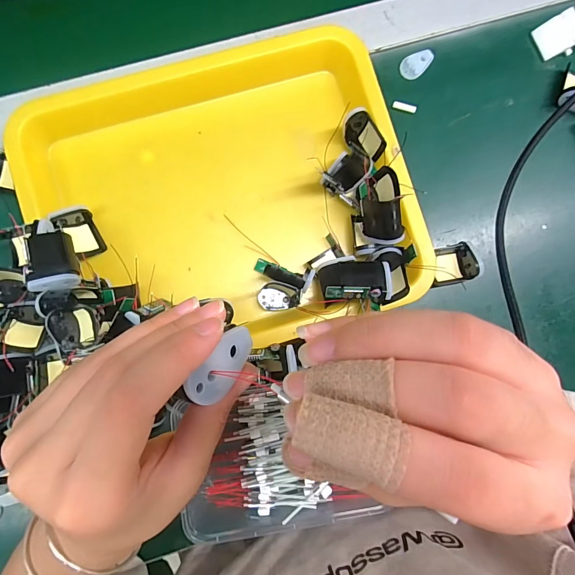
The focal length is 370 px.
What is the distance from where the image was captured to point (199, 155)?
1.139 feet

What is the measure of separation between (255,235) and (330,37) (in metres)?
0.18

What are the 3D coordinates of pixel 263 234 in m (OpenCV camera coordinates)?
(-0.025, -0.049, 0.346)

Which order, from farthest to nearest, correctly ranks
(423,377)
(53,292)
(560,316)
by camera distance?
(560,316) > (53,292) > (423,377)

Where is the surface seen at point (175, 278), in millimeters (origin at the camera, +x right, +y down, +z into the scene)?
(-104, -8, 331)

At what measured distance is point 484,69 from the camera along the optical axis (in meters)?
0.39

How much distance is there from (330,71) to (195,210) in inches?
7.00

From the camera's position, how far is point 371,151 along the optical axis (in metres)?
0.35

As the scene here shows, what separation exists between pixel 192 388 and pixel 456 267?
0.32m

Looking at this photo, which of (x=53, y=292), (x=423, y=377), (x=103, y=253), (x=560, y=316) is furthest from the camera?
(x=560, y=316)

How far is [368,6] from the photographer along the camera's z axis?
38.4 centimetres

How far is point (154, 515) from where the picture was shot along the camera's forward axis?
0.14 m

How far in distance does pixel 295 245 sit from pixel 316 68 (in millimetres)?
161

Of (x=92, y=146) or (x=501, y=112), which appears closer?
(x=92, y=146)

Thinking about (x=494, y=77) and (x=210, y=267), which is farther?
(x=494, y=77)

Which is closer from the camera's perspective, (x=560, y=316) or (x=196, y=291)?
(x=196, y=291)

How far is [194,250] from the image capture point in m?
0.34

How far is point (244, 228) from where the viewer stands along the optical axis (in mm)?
344

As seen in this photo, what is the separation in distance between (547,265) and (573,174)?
0.315ft

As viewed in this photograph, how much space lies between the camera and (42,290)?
26.8 cm

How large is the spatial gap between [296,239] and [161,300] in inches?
5.37

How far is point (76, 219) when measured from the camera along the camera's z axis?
31.7 cm

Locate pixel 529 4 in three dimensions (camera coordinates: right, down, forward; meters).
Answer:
(0.241, -0.283, 0.396)
